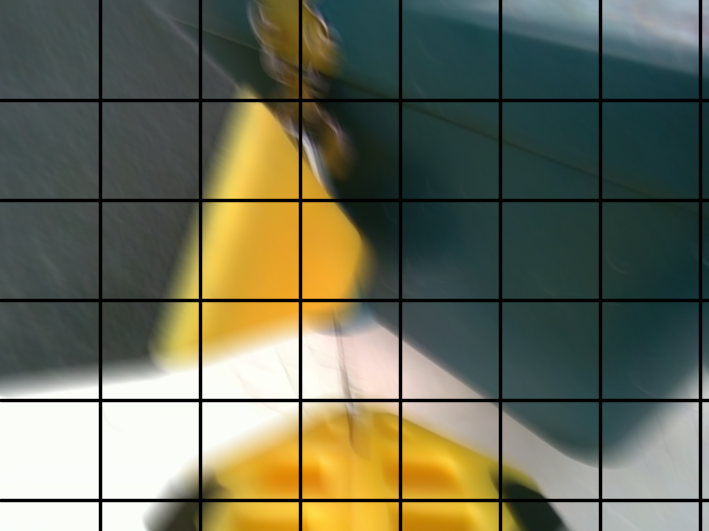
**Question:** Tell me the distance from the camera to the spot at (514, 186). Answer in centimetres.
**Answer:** 6.7 cm

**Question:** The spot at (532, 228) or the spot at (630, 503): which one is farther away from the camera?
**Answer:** the spot at (630, 503)

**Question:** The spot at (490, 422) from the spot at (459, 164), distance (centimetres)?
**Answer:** 10.0 cm

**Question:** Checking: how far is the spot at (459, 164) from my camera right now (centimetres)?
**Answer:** 7.3 cm

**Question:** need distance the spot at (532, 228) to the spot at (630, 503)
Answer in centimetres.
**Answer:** 10.3 cm

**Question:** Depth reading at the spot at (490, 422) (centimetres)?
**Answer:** 14.1 cm

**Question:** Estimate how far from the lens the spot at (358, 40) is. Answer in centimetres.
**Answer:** 7.2 cm

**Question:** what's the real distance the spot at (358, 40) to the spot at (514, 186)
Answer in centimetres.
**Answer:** 3.5 cm

